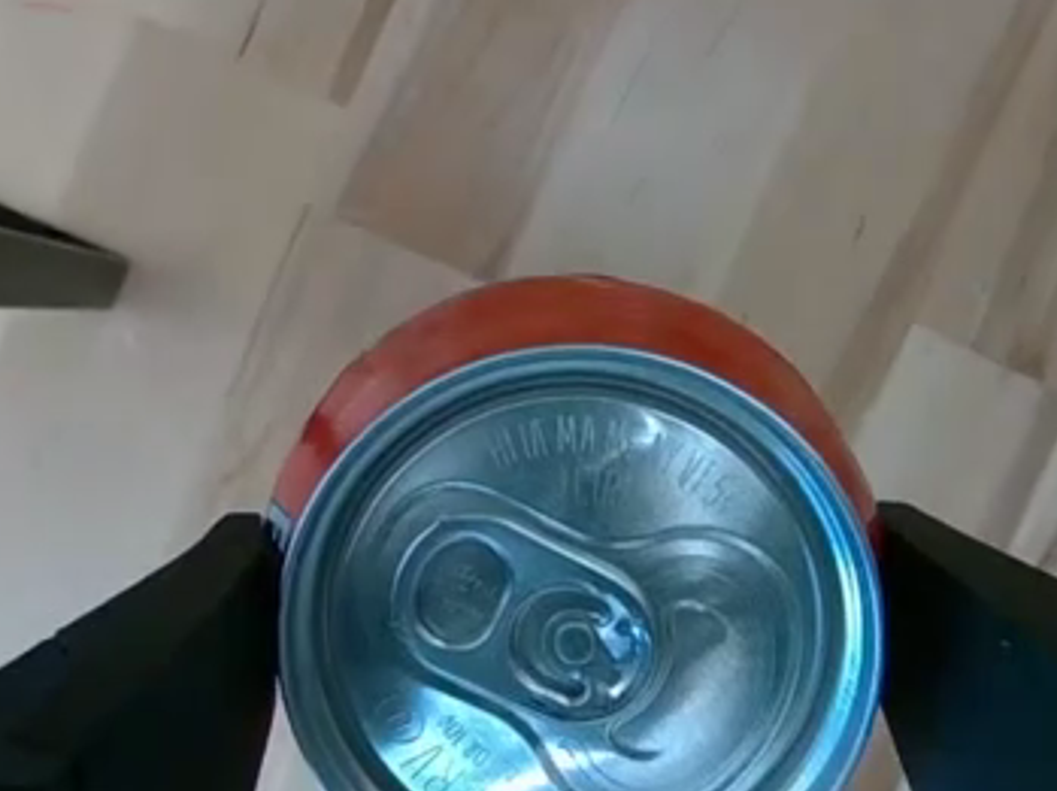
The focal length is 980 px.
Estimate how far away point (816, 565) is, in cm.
9.0
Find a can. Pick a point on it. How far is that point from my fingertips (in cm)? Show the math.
Where the fingertips would meet: pixel (559, 565), depth ≈ 11.0 cm
Can: pixel (586, 613), depth ≈ 9.2 cm
Forward = object depth - fingertip depth = 9.2 - 11.0 = -1.8 cm
Right of the fingertips ≈ 0.1 cm
Down from the fingertips ≈ 0.2 cm
Straight-line distance = √(forward² + right² + down²) = √((-1.8)² + 0.1² + 0.2²) = 1.8 cm
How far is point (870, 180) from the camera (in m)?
0.213
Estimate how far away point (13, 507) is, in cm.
20.2
